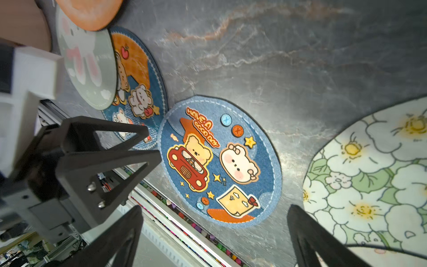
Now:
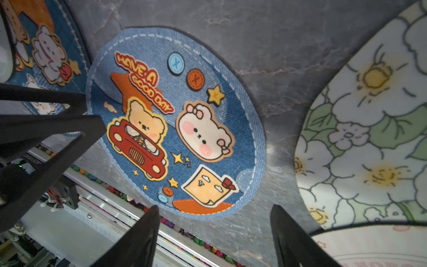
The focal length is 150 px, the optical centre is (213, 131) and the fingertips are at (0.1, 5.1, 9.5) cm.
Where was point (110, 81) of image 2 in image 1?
[178, 122]
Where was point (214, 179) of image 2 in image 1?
[242, 196]
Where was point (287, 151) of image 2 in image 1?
[297, 184]
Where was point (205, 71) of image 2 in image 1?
[244, 127]
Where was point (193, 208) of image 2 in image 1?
[223, 217]
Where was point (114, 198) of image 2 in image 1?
[157, 201]
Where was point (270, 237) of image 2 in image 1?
[282, 248]
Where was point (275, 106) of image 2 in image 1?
[290, 154]
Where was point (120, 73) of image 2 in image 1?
[187, 118]
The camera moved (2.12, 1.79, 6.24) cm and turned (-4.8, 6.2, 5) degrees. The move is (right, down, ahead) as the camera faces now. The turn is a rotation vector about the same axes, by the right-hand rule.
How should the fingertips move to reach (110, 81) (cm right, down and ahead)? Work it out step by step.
Match in image 1: (178, 122)
Lens distortion: small
With the camera's turn undone = (178, 122) rotated by (4.8, -6.2, -5) degrees = (159, 113)
Disparity in x = 159 - 110 = 49 px
Pixels from centre = 159 - 213 = -54 px
Depth = (focal length * move right - pixels from centre * move ahead) / disparity = (150 * 2.12 - (-54) * 6.24) / 49 = (318 - (-336.96)) / 49 = 654.96 / 49 = 13.4 cm
Right of the camera ≈ -9.2 cm
Down from the camera ≈ -4.2 cm
Offset = (right, down, depth) - fingertips = (-9.2, -4.2, 13.4) - (0.1, 5.1, 9.5) = (-9.3, -9.3, 3.9) cm
Between the fingers? no
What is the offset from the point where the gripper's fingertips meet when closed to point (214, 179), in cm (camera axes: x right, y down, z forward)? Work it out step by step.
Match in image 1: (242, 196)
Lens distortion: small
With the camera's turn undone = (242, 196) rotated by (4.8, -6.2, -5) degrees = (230, 179)
Disparity in x = 230 - 214 = 16 px
Pixels from centre = 230 - 213 = 17 px
Depth = (focal length * move right - pixels from centre * move ahead) / disparity = (150 * 2.12 - 17 * 6.24) / 16 = (318 - 106.08) / 16 = 211.92 / 16 = 13.2 cm
Right of the camera ≈ 0.1 cm
Down from the camera ≈ 4.0 cm
Offset = (right, down, depth) - fingertips = (0.1, 4.0, 13.2) - (0.1, 5.1, 9.5) = (0.0, -1.1, 3.7) cm
Between the fingers? no
